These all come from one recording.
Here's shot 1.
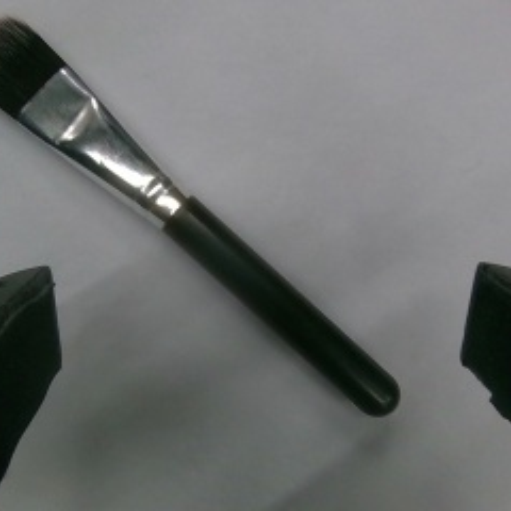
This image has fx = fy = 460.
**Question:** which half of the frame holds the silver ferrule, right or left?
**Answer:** left

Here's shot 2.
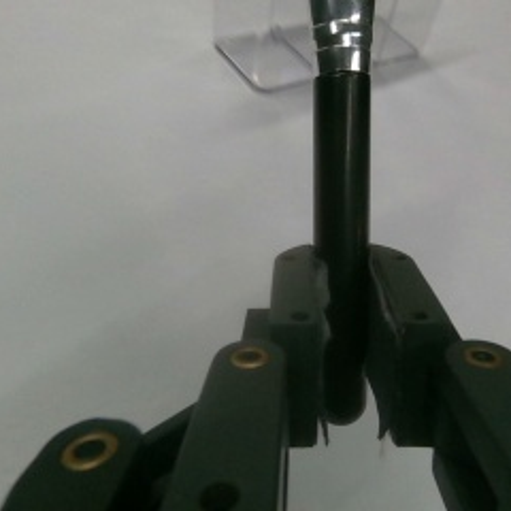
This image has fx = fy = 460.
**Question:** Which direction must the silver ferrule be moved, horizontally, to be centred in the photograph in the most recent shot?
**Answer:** left

